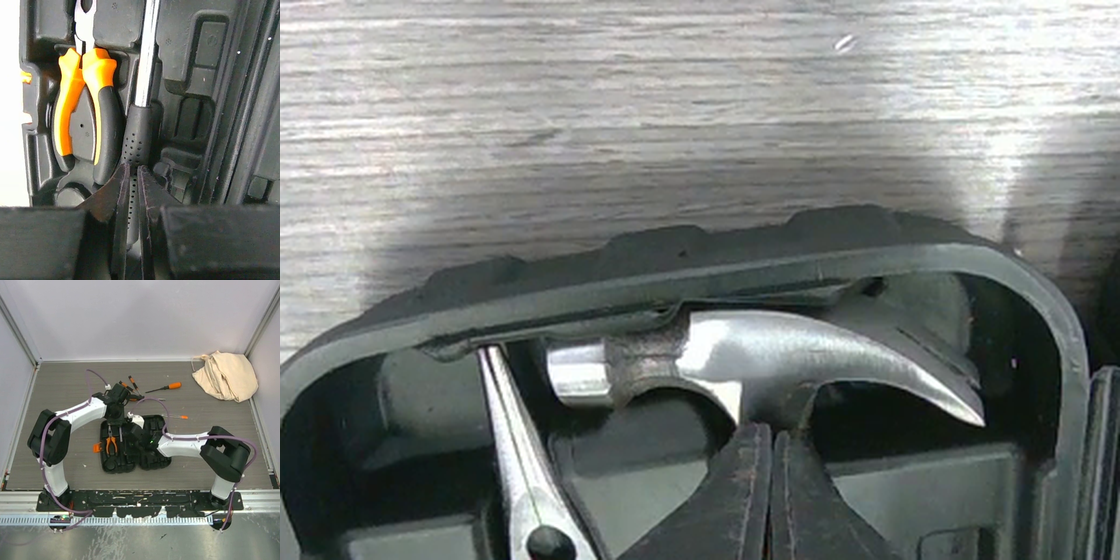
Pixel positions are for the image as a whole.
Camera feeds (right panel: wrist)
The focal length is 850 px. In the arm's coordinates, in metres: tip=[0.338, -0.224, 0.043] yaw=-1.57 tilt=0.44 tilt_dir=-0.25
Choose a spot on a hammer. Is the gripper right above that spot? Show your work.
Hammer: pixel (736, 355)
Where the gripper would land: (745, 373)
Gap right in the picture ≈ -0.004 m
Gap up in the picture ≈ 0.019 m
Picture right, in the arm's axes = (cos(yaw), sin(yaw)) = (cos(-1.57), sin(-1.57)) = (0.001, -1.000)
Picture up, in the arm's axes = (-sin(yaw), cos(yaw)) = (1.000, 0.001)
Move = gap right · picture right + gap up · picture up = -0.004 · (0.001, -1.000) + 0.019 · (1.000, 0.001) = (0.019, 0.004) m
Goal = tip + move = (0.338, -0.224) + (0.019, 0.004) = (0.357, -0.220) m
Distance to move = √(0.019² + 0.004²) = 0.019 m
Lined up (within 0.02 m)? 0.019 < 0.02, so yes
